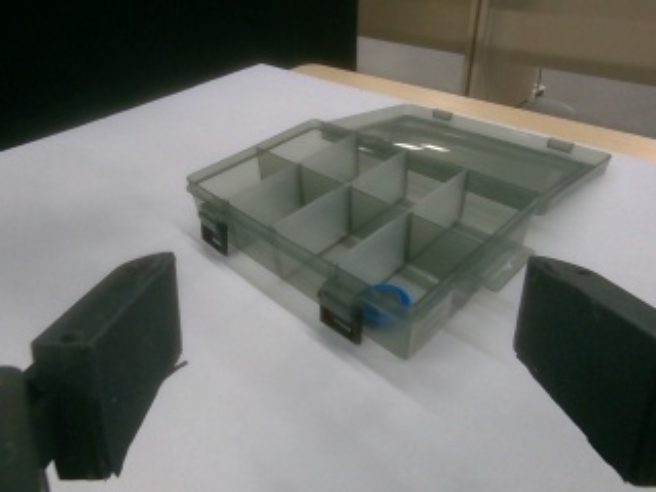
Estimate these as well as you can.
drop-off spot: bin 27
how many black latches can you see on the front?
two
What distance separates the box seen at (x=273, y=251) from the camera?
About 26.5 cm.
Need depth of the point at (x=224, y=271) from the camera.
About 29.6 cm.
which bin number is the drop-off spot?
the drop-off spot is bin 27.
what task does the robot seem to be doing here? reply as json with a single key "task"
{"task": "putting something into or taking something out of a compartment box"}
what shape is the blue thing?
round, like a ring or disc
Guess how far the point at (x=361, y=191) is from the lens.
About 28.8 cm.
